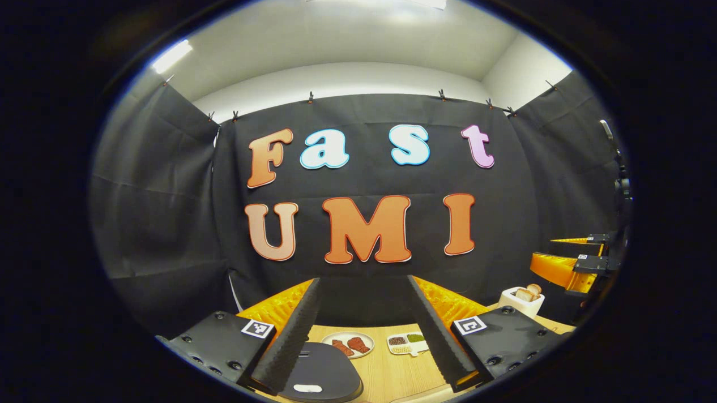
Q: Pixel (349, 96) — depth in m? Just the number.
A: 0.875
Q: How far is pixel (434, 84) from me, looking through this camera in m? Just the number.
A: 1.067
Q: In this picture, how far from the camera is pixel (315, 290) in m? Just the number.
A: 0.122
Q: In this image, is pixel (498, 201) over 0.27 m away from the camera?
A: yes
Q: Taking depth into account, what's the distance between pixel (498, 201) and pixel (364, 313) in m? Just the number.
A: 0.803
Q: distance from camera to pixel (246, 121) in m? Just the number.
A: 0.953
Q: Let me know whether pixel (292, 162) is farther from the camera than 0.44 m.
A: yes
